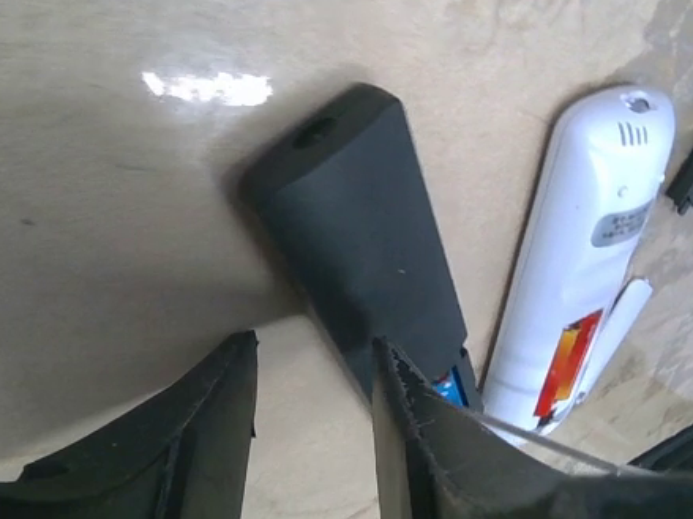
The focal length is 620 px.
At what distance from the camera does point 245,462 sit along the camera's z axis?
13.2cm

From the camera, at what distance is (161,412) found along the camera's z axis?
3.75 inches

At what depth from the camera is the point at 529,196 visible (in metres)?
0.187

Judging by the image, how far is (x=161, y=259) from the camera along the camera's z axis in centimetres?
12.4

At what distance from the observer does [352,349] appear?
0.153 meters

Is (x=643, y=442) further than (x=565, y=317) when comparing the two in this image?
Yes

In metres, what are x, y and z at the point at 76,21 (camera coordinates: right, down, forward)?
(-0.041, -0.036, 0.092)

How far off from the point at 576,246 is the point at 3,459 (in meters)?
0.158

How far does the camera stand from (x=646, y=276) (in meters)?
0.274

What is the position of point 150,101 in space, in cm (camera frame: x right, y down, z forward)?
(-3.4, -2.7, 10.5)

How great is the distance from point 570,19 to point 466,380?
113mm

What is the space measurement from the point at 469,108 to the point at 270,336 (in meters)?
0.075

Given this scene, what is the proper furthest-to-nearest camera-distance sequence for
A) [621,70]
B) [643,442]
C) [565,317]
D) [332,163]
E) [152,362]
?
[643,442], [565,317], [621,70], [152,362], [332,163]

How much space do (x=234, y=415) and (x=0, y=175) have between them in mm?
57

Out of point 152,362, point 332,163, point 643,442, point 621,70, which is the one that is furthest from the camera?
point 643,442

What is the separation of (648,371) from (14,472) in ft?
1.079

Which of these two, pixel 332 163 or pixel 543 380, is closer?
pixel 332 163

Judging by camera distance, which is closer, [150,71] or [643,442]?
[150,71]

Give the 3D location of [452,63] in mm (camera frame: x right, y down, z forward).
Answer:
(24, -45, 139)

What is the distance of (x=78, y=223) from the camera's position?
110 mm

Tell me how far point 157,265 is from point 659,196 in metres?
0.198

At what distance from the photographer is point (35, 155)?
99mm

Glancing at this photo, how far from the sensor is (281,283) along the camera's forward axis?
0.147 metres
